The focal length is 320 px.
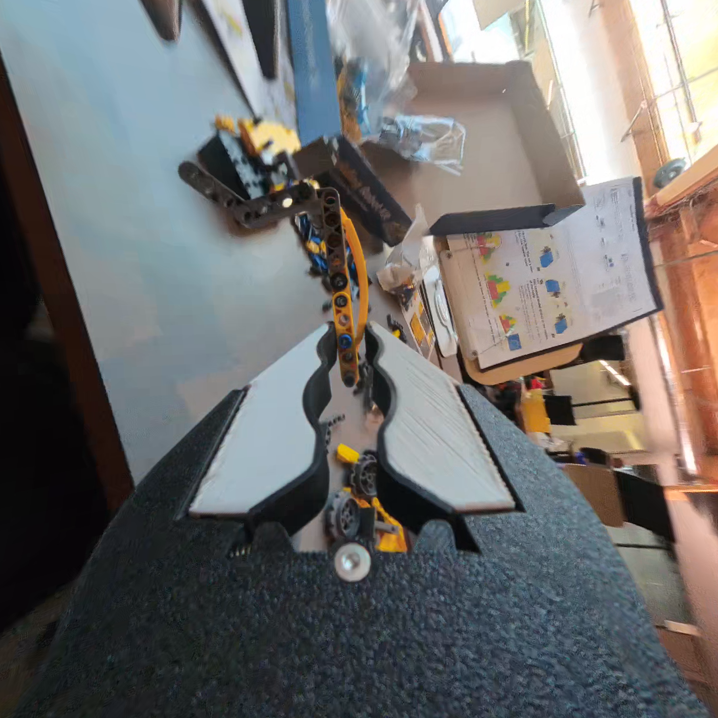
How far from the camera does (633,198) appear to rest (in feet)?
2.20

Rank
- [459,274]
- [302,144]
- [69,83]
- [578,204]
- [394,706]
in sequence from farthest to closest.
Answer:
1. [459,274]
2. [578,204]
3. [302,144]
4. [69,83]
5. [394,706]

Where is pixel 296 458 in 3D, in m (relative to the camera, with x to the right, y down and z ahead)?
(-0.014, 0.023, 0.073)

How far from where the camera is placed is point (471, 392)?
9.5cm

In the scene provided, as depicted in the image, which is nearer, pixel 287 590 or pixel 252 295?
pixel 287 590

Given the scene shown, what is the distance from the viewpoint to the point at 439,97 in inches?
23.58

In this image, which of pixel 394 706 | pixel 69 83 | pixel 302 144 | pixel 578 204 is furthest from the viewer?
pixel 578 204

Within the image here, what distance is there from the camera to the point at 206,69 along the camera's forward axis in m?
0.26

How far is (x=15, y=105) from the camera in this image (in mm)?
144

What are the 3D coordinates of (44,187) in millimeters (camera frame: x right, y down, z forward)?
(-146, -79, 145)

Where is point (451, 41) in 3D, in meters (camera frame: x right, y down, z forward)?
(1.053, -3.639, 3.661)

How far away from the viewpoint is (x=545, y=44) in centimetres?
484.4

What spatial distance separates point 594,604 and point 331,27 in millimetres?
519

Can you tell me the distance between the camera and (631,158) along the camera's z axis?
16.437ft

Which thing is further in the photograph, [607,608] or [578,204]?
[578,204]

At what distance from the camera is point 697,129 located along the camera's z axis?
4308 millimetres

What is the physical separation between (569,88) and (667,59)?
111.3 centimetres

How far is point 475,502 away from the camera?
0.07 meters

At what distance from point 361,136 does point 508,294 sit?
38.3 centimetres

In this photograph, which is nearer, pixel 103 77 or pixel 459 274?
pixel 103 77

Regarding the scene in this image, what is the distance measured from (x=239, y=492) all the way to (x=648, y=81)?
7.18 metres

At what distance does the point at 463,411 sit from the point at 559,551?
0.04 meters

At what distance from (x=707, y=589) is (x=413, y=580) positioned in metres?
7.96
